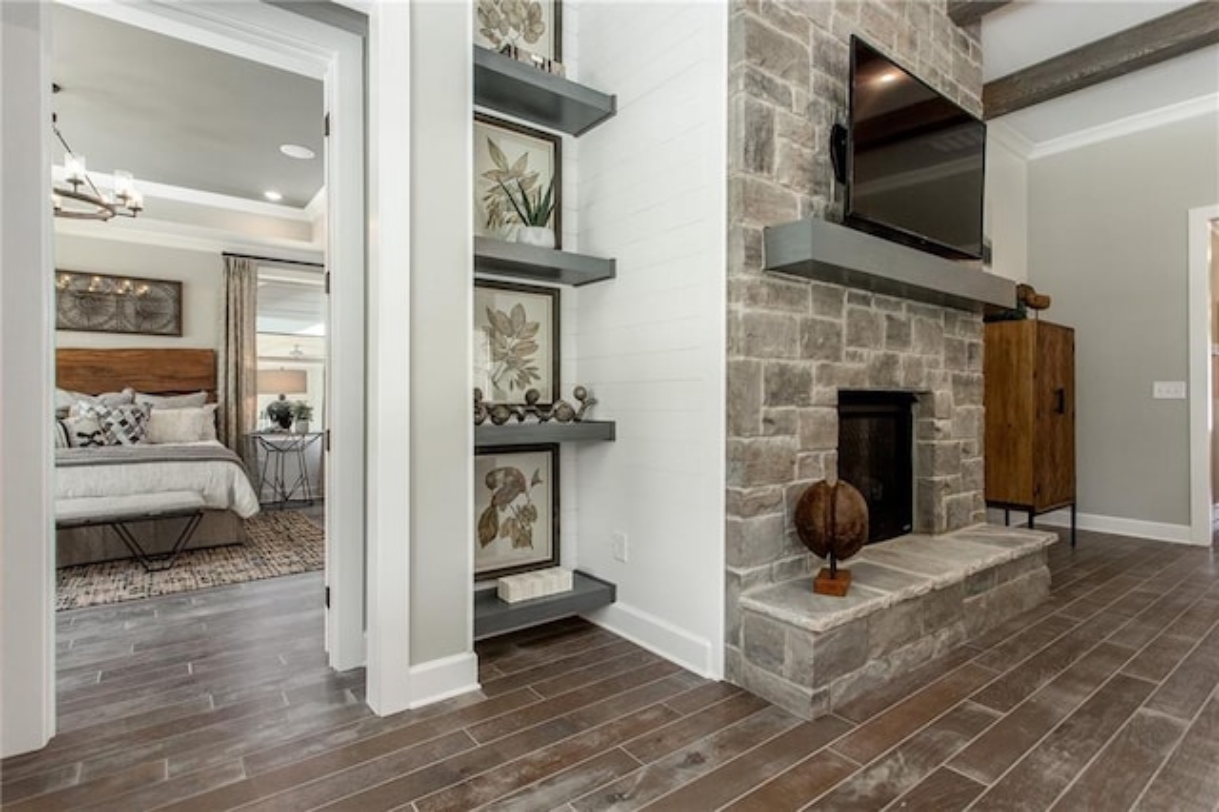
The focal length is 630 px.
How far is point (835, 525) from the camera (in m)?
2.191
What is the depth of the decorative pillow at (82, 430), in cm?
475.8
